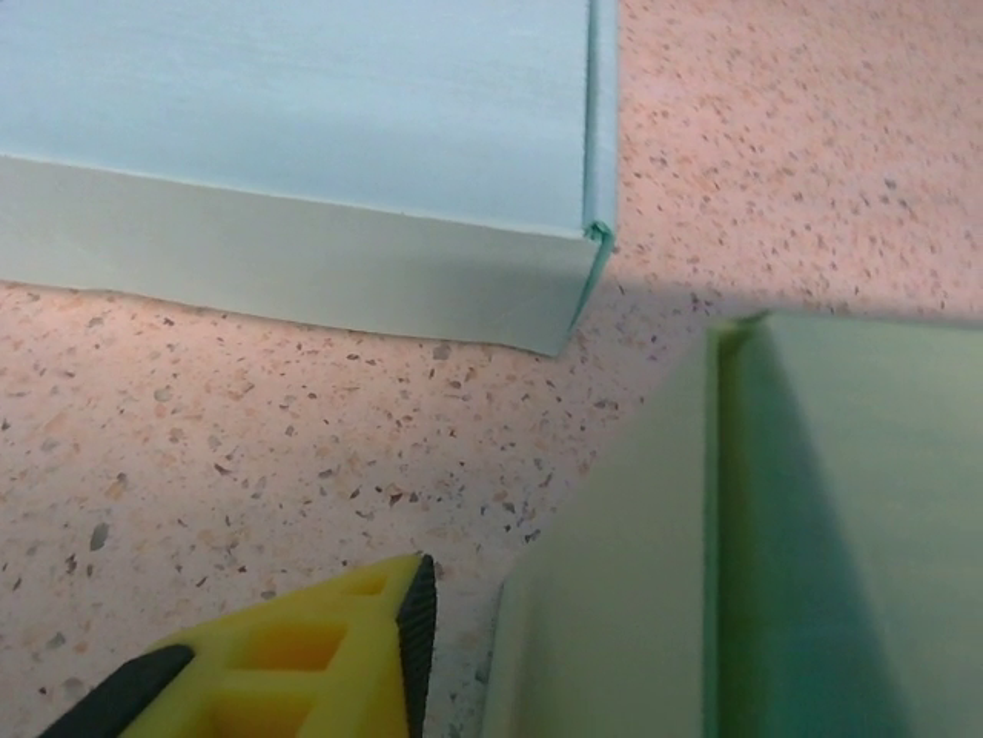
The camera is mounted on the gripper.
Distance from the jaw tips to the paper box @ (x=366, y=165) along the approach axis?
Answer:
roughly 2.5 in
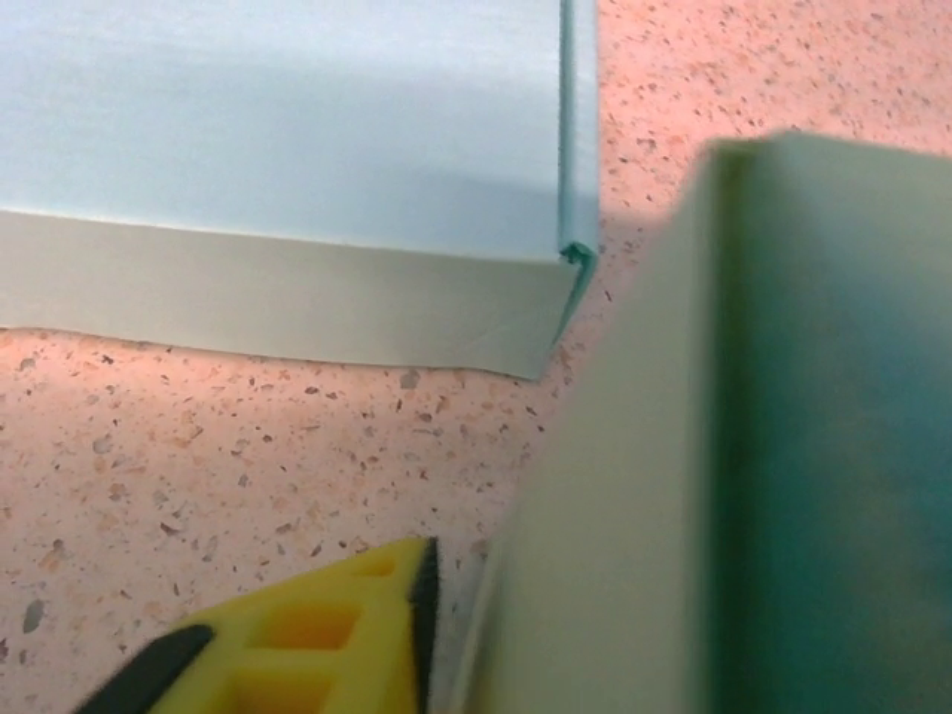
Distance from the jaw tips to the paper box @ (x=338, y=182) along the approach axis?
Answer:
roughly 1.6 in
